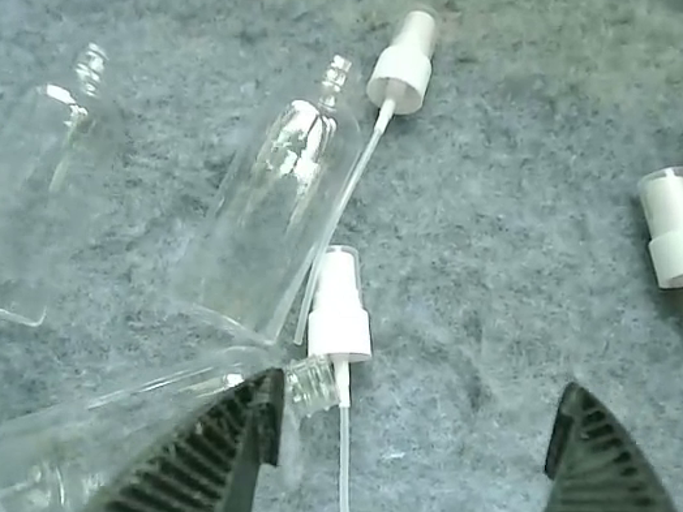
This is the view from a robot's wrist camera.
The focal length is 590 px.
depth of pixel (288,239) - 23.4 centimetres.
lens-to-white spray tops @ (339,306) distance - 21.0 centimetres.
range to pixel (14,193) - 24.5 centimetres.
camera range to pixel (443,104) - 24.8 centimetres.
